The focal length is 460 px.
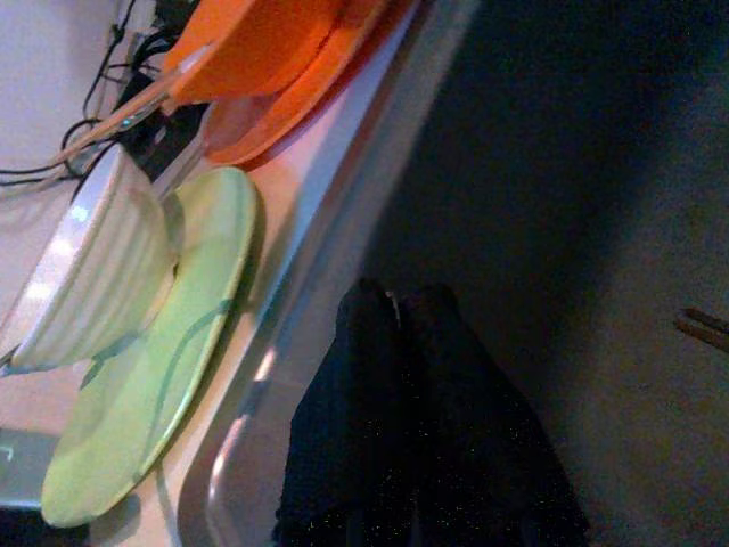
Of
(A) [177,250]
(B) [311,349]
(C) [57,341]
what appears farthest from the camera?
(A) [177,250]

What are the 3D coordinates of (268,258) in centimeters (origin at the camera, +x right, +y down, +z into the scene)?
(-4.8, -0.5, 22.6)

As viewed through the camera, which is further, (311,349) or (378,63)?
(378,63)

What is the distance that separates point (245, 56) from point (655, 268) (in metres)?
0.257

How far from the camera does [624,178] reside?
0.256 metres

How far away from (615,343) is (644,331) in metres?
0.017

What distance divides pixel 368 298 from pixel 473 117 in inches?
5.67

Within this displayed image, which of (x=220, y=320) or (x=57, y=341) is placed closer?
(x=220, y=320)

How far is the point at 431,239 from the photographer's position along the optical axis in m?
0.197

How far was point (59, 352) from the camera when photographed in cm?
25.9

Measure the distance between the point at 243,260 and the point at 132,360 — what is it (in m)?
0.152

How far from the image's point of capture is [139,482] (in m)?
0.226

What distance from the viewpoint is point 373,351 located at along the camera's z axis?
0.071 meters

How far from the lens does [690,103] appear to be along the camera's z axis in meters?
0.257

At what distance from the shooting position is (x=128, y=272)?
0.877ft

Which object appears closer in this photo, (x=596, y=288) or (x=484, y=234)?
(x=484, y=234)

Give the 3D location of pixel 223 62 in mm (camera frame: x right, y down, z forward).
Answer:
(-73, -107, 235)

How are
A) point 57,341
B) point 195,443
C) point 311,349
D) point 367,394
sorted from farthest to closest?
point 57,341, point 195,443, point 311,349, point 367,394

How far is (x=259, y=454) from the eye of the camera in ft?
0.541

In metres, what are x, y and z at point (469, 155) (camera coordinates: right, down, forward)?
(0.047, -0.050, 0.203)

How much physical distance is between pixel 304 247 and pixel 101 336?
161 millimetres

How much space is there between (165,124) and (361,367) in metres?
0.493

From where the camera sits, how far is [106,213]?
248 mm
